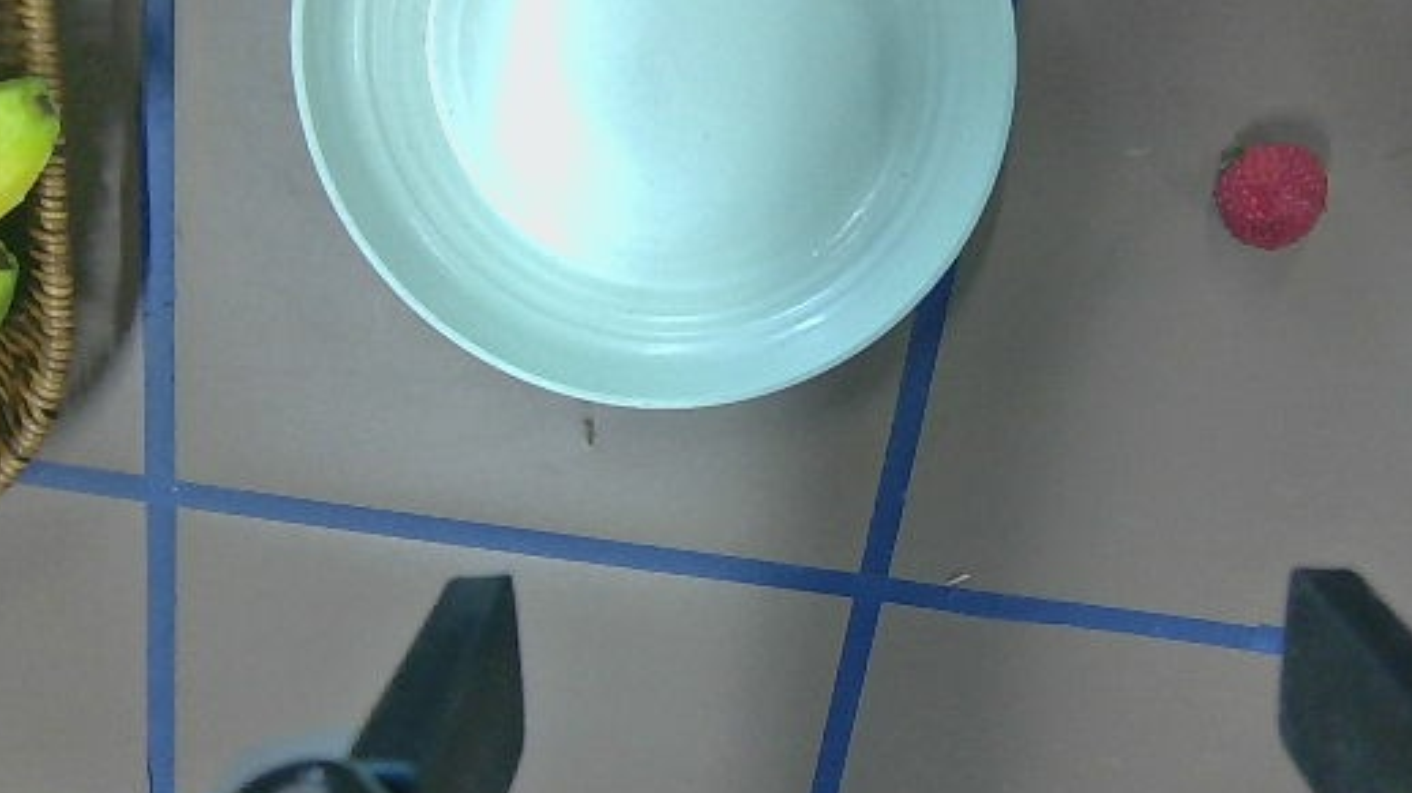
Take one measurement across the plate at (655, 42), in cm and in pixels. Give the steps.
Actual size ≈ 19.6 cm
Edges: (293, 47), (1012, 47)
Apparent size = 1012 - 293 = 719 px
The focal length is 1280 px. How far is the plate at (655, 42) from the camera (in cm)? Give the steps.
Depth = focal length * actual size / apparent size = 1280 * 19.6 / 719 = 34.9 cm
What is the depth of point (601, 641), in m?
0.45
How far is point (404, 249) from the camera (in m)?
0.37
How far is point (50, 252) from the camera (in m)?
0.35
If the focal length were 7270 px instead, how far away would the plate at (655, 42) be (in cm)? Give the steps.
Depth = focal length * actual size / apparent size = 7270 * 19.6 / 719 = 198.2 cm
